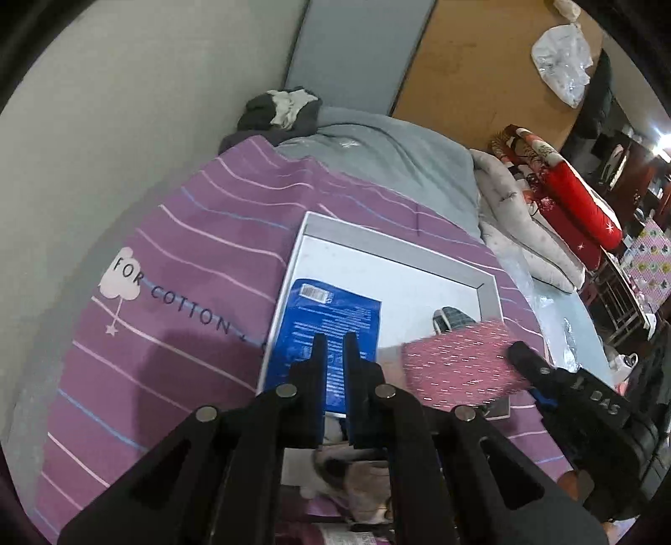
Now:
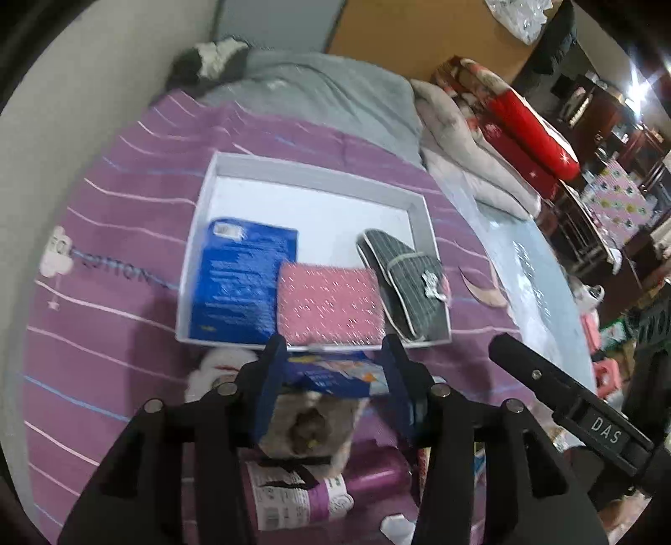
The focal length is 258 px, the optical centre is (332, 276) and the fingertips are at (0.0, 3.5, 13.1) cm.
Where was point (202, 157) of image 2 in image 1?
[287, 211]
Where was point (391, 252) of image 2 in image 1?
[465, 330]
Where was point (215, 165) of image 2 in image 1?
[304, 225]
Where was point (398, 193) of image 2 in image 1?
[470, 271]
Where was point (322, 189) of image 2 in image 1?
[400, 261]
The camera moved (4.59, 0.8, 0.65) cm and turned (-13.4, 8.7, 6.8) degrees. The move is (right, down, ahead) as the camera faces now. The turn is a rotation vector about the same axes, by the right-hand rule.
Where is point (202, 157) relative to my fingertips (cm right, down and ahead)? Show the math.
In image 1: (287, 211)
Lens distortion: too large to triangulate
Depth ≈ 25.3 cm
Right of the camera ≈ -15.3 cm
Down from the camera ≈ -14.1 cm
From the fingertips = (right, down, depth) − fingertips = (-15.3, -14.1, 25.3) − (0.0, 3.5, 13.1) = (-15.3, -17.6, 12.2) cm
Is that point where the fingertips would close? no
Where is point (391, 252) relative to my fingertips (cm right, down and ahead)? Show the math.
In image 1: (465, 330)
Lens distortion: too large to triangulate
Depth ≈ 26.4 cm
Right of the camera ≈ 6.2 cm
Down from the camera ≈ -2.5 cm
From the fingertips = (right, down, depth) − fingertips = (6.2, -2.5, 26.4) − (0.0, 3.5, 13.1) = (6.2, -6.0, 13.3) cm
Is that point where the fingertips would close? no
